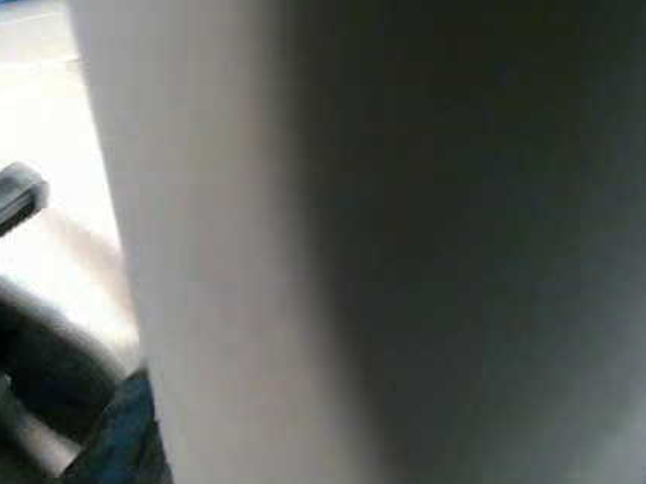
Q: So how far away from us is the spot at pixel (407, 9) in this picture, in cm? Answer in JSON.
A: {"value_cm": 4.4}
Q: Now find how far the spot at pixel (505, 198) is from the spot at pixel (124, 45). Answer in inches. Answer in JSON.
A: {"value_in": 1.4}
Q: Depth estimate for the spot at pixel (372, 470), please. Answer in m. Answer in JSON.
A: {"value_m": 0.065}
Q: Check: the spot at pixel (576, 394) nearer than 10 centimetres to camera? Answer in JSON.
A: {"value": true}
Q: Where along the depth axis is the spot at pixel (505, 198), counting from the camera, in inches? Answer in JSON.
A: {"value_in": 2.0}
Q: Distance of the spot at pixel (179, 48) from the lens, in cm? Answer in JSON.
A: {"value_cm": 5.0}
